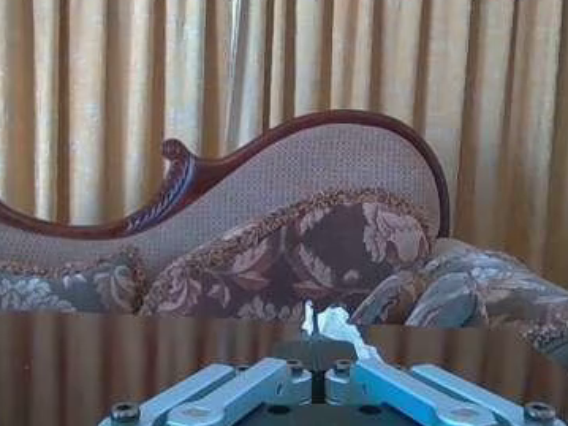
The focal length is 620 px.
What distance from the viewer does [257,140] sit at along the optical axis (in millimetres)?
1826

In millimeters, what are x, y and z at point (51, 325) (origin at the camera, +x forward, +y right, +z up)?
(589, -222, -107)

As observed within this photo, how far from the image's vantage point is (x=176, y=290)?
1.530m

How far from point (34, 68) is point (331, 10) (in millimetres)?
1127

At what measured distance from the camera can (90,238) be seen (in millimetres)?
1777

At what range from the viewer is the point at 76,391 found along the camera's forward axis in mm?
448

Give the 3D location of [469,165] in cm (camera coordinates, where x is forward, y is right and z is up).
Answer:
(239.6, 71.5, 18.4)

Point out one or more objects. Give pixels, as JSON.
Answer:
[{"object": "small white wad", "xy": [326, 327]}]

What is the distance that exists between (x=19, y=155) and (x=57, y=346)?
77.39 inches

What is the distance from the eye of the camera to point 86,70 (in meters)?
2.259

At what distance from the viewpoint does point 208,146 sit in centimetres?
230.1

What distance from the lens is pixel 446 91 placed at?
7.711ft

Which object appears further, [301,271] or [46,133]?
[46,133]

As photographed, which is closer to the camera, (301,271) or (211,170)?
(301,271)

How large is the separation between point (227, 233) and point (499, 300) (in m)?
0.722

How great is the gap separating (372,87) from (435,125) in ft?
0.928

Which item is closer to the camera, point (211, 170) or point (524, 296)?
point (524, 296)

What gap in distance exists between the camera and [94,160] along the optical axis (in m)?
2.291
